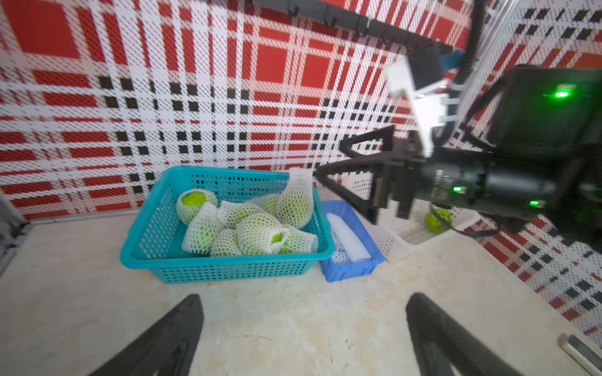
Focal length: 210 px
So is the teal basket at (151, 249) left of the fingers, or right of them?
Left.
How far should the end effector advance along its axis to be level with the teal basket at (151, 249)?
0.225 m.
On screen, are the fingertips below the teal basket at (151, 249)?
Yes.
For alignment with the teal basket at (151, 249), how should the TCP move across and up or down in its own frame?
Left by 0.272 m, down by 0.177 m.
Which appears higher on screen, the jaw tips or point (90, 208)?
Point (90, 208).
